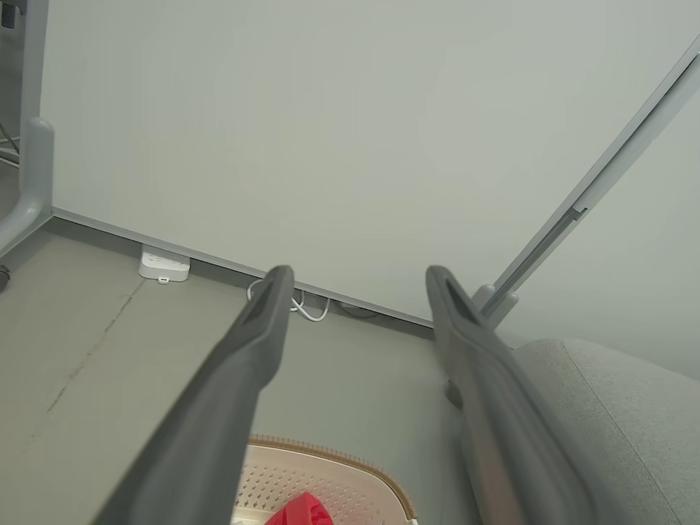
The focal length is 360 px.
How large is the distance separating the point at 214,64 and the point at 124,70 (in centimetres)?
14.3

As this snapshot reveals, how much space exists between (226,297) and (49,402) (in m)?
0.355

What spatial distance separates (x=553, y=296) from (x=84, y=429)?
100.4 cm

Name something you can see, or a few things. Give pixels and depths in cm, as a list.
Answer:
- seat (670, 424): 45.6 cm
- basket (343, 475): 47.3 cm

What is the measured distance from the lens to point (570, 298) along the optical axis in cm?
91.6

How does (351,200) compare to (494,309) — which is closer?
(351,200)

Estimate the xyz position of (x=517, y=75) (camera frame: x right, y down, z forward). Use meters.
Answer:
(0.293, -0.328, 0.588)

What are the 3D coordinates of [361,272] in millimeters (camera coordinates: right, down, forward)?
(28, 22, 826)

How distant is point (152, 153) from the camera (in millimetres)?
644

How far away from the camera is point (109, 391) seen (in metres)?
0.562

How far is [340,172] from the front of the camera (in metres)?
0.681

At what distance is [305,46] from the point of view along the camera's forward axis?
1.821ft

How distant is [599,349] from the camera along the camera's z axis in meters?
0.591

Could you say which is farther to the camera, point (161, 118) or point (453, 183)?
point (453, 183)

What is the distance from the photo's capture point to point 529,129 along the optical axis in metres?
0.645

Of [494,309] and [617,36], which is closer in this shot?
[617,36]

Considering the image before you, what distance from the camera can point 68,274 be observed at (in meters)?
0.687

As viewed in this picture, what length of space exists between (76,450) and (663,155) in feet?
3.771
